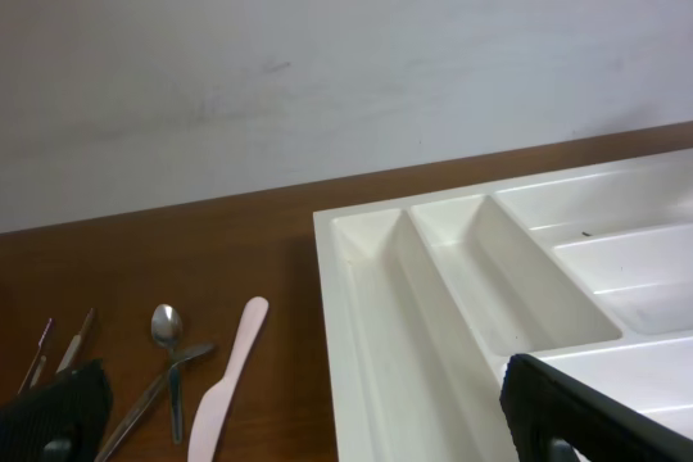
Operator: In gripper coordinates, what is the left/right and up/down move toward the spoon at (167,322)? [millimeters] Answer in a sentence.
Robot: Aligning the claw with the spoon at (167,322) in the gripper's own frame takes 126 mm left and 162 mm down.
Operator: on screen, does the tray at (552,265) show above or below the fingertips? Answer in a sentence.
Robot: In the image, the tray at (552,265) is above the fingertips.
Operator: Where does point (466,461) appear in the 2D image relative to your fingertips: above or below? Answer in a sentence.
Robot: Point (466,461) appears below the fingertips in the 2D image.
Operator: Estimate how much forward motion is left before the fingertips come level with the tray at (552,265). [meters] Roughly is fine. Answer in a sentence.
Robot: Measured along the approach axis, the fingertips are short of the tray at (552,265) by 0.20 m.
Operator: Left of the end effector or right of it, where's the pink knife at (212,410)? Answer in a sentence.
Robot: Compared with the jaws, the pink knife at (212,410) is off to the left.
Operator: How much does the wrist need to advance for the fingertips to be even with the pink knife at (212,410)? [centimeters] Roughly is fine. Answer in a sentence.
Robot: In the gripper's forward direction, the gap from the tips to the pink knife at (212,410) measures 14 cm.
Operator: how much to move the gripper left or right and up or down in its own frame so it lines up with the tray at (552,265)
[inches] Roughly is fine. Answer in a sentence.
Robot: The sideways and vertical offset from the gripper's axis to the tray at (552,265) is 7 in right and 3 in down.
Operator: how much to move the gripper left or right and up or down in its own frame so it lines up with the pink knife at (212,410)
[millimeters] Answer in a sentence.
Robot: To line the gripper up with the pink knife at (212,410) in its own frame, it should move 70 mm left and 176 mm down.
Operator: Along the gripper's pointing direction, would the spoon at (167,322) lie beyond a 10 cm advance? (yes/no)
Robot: yes
